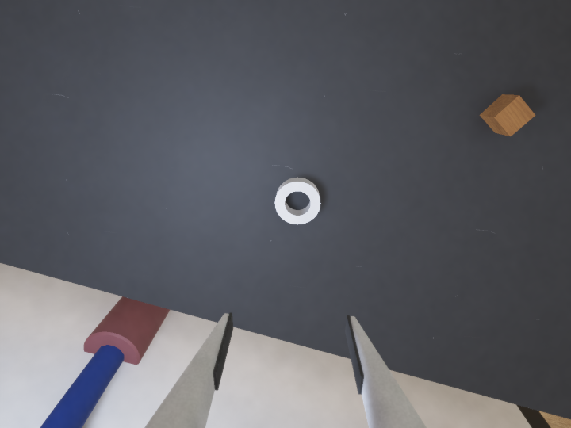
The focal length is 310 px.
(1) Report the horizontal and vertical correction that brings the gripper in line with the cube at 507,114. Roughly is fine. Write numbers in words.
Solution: Twenty-three centimetres to the right, then seven centimetres up
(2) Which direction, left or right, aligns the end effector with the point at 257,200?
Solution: Left
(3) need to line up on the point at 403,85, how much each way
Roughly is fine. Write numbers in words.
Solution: Twelve centimetres to the right, then ten centimetres up
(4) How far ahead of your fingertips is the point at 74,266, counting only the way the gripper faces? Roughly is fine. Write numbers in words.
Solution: Twenty-eight centimetres
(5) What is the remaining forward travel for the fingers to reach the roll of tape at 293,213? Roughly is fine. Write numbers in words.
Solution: Twenty-six centimetres
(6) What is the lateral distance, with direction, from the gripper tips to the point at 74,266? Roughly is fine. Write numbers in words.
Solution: Thirty-two centimetres to the left
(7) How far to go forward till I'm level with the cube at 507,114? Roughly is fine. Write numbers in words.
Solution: Twenty-four centimetres
